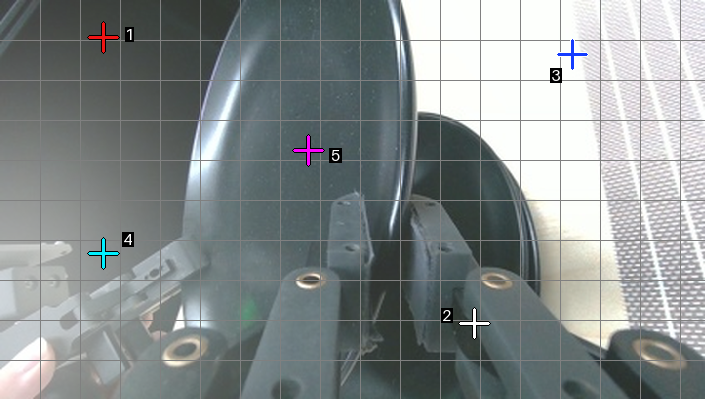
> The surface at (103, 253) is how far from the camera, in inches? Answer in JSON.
{"result_in": 49.9}
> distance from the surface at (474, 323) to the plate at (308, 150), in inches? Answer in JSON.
{"result_in": 5.4}
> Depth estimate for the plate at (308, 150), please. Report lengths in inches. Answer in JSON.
{"result_in": 7.3}
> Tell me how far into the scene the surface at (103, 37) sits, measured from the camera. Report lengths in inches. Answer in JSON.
{"result_in": 48.5}
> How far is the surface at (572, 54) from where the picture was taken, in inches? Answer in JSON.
{"result_in": 8.0}
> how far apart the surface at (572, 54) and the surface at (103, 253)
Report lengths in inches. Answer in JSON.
{"result_in": 58.5}
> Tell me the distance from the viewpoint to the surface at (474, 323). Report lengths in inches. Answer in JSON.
{"result_in": 2.5}
